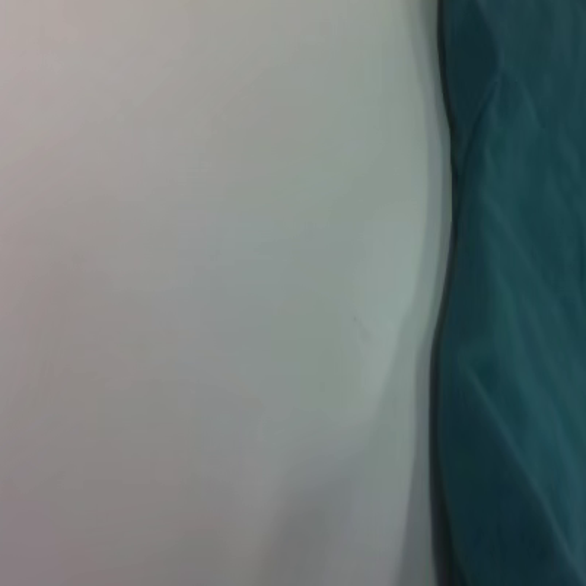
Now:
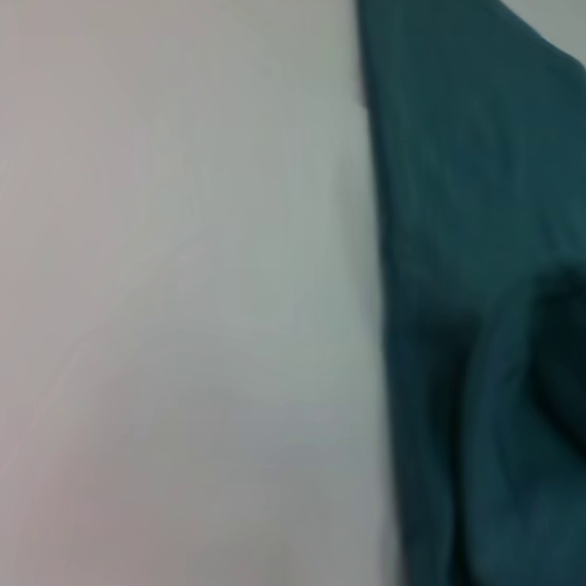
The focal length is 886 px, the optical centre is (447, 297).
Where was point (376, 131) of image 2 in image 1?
out of view
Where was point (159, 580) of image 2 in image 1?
[298, 160]
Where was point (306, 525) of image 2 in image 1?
[396, 162]
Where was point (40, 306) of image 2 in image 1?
out of view
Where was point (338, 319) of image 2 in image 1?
[416, 7]
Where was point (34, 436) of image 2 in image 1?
[206, 12]
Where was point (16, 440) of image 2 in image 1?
[194, 11]
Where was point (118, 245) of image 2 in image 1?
out of view
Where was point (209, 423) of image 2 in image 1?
[326, 54]
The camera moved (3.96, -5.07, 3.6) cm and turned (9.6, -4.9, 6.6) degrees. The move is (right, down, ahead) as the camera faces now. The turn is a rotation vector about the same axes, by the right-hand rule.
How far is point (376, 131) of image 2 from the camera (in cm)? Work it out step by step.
Match in image 1: out of view, so can't triangulate
Estimated depth: about 33.1 cm
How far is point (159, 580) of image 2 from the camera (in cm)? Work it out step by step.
Match in image 1: (298, 160)
Lens distortion: small
Without the rotation = (298, 160) rotated by (-9.6, 4.9, -6.6) degrees = (370, 323)
Parallax in y = 323 - 580 = -257 px
Pixels from centre = 323 - 297 = 26 px
Depth = (focal length * move down - pixels from centre * move ahead) / parallax = (886 * (-5.07) - 26 * 3.6) / (-257) = (-4492.02 - 93.6) / (-257) = -4585.62 / (-257) = 17.8 cm
